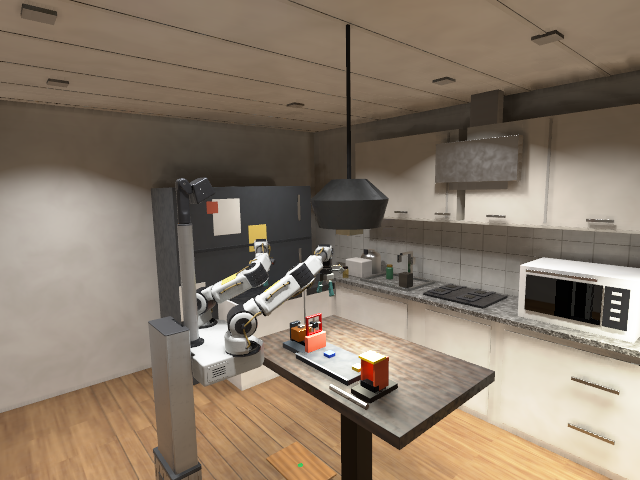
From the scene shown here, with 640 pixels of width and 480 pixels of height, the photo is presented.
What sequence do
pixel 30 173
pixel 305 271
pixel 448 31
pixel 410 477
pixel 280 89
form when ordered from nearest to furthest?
pixel 305 271
pixel 448 31
pixel 410 477
pixel 280 89
pixel 30 173

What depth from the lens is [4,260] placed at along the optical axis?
329.0cm

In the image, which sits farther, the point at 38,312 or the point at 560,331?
the point at 38,312

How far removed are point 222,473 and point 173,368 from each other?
67.79 inches

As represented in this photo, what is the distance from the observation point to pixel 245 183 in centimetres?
473.7

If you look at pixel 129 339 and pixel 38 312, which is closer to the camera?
pixel 38 312

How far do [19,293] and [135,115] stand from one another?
77.54 inches

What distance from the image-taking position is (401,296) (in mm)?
3587

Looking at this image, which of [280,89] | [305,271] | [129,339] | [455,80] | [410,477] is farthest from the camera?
[129,339]

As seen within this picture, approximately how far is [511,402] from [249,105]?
3356mm

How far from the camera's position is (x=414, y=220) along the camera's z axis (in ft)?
13.729

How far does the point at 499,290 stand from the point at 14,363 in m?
4.447

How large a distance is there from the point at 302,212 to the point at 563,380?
294.1cm

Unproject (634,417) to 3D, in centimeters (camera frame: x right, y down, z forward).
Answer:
(193.9, 109.5, 234.8)

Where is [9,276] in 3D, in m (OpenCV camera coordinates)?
(-2.709, 0.318, 3.321)

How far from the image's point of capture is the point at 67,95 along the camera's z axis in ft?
10.112

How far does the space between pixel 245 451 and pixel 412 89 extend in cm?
307.8

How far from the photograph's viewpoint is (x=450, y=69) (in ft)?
8.470

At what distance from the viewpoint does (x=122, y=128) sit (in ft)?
12.439

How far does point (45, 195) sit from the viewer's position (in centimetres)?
343.6

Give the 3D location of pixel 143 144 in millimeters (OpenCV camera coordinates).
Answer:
(-1822, -986, 3931)

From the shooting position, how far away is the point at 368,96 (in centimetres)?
330.4

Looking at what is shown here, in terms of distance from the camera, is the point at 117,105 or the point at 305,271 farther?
the point at 117,105
